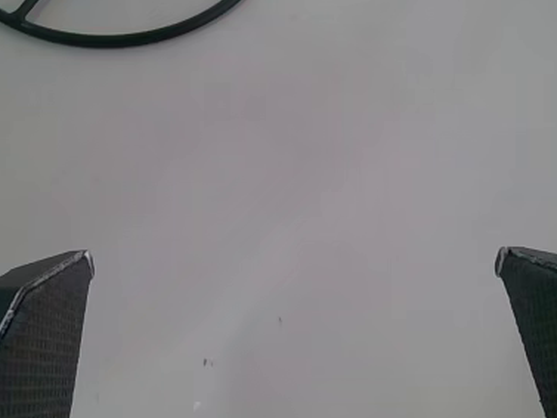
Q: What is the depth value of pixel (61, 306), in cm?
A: 8.3
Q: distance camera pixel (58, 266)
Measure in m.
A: 0.085
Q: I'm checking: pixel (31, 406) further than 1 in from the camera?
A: yes
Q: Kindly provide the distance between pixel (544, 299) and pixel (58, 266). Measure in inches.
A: 2.9
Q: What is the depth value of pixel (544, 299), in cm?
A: 9.3
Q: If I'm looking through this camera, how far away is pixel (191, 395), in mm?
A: 181
